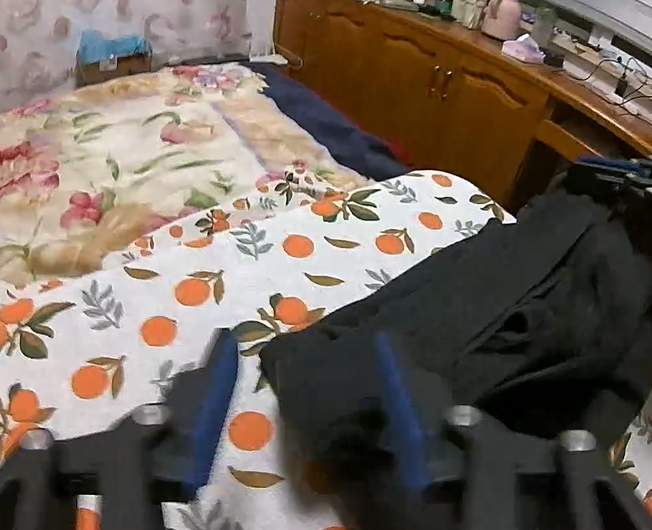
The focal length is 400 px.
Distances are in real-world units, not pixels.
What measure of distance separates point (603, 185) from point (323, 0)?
1748 mm

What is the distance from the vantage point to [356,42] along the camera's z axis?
1.479m

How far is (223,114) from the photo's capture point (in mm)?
968

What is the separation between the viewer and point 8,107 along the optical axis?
130.2 cm

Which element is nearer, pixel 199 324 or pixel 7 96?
pixel 199 324

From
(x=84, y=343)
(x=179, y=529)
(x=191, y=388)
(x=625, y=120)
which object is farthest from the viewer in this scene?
(x=625, y=120)

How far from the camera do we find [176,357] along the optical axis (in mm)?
205

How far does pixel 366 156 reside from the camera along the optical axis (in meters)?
0.894

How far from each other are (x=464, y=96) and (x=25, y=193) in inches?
50.54

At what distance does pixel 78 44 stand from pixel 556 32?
2.014 m

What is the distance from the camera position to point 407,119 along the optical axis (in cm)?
143.5

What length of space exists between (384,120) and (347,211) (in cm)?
137.4

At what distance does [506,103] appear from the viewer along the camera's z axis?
108.9 centimetres

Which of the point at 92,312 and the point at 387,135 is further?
the point at 387,135

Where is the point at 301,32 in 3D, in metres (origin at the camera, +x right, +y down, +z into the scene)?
(-0.110, -1.134, 1.725)

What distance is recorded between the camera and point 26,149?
2.446ft

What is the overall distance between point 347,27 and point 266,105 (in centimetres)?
77.2

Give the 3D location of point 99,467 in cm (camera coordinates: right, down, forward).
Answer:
(-4.6, 4.3, 6.6)

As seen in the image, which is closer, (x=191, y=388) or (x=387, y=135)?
(x=191, y=388)

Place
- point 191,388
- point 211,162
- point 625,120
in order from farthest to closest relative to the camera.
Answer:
point 625,120 > point 211,162 > point 191,388

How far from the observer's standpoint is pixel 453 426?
78 millimetres

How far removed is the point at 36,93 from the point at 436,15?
1.801 meters

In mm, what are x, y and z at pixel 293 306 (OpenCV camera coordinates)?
(-19, 24, 234)
